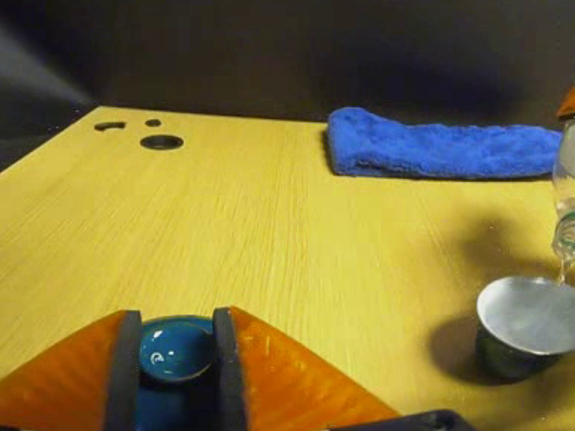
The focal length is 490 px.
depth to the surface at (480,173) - 53.6cm
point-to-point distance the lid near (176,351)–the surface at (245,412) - 4.1cm
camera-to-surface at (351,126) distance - 63.7cm
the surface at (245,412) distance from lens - 9.7cm
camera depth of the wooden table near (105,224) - 38.9cm
